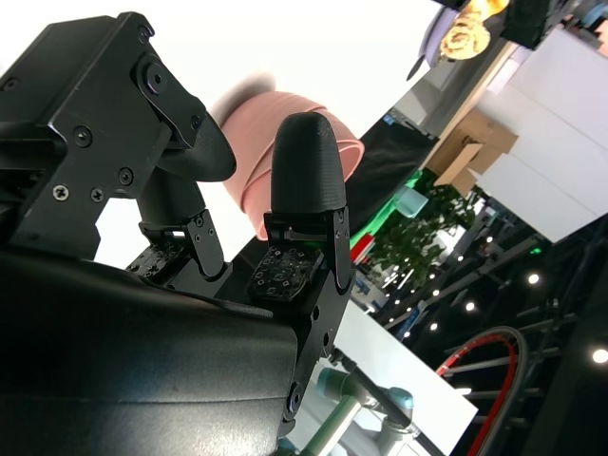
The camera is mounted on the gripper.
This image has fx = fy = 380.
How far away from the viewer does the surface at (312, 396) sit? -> 189.5 cm from the camera.
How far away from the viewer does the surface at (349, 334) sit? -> 217.6 cm from the camera.
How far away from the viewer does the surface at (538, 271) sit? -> 464.5 cm from the camera.
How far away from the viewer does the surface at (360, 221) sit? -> 107.7 cm from the camera.
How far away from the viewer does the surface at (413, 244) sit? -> 375.4 cm from the camera.
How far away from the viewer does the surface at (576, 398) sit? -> 307.7 cm from the camera.
